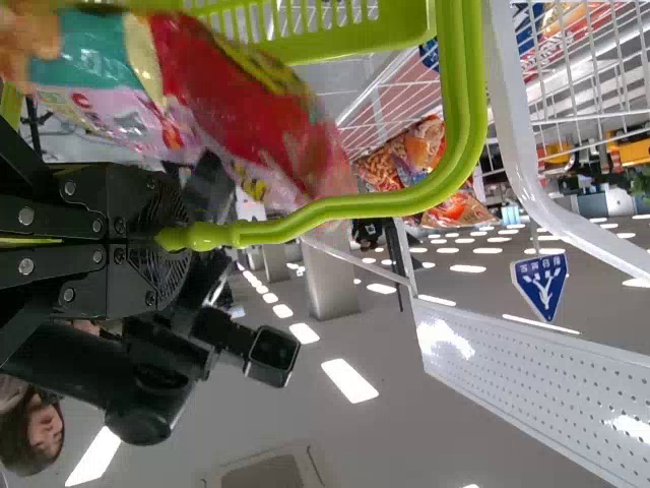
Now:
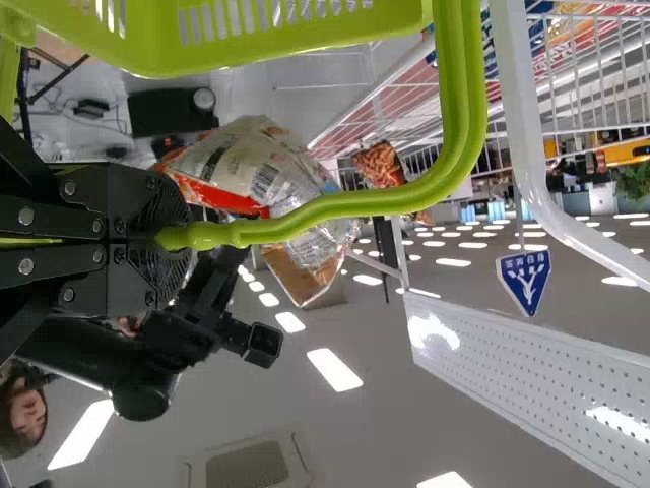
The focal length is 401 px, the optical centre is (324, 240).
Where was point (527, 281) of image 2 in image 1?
[543, 285]
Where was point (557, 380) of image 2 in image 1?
[571, 388]
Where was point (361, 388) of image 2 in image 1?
[376, 400]
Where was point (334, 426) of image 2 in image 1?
[350, 438]
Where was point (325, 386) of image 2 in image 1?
[340, 398]
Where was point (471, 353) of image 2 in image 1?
[482, 361]
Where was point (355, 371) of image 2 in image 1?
[371, 382]
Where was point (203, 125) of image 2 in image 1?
hidden
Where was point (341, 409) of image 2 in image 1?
[356, 421]
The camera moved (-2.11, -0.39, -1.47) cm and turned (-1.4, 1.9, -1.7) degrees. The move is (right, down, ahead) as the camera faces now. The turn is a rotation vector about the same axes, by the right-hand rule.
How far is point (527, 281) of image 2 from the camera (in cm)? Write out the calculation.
Same point in image 1: (543, 285)
Lens distortion: small
With the camera's turn undone = (543, 285) rotated by (1.4, -1.9, 1.7) degrees = (524, 281)
Shift in x = 524 − 527 = -3 px, too small to triangulate
Depth by eye ≈ 293.4 cm
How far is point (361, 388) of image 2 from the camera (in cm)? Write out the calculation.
Same point in image 1: (376, 400)
Lens distortion: small
With the camera's turn undone = (376, 400) rotated by (1.4, -1.9, 1.7) degrees = (358, 389)
Shift in x = 358 − 361 = -3 px, too small to triangulate
Depth by eye ≈ 382.3 cm
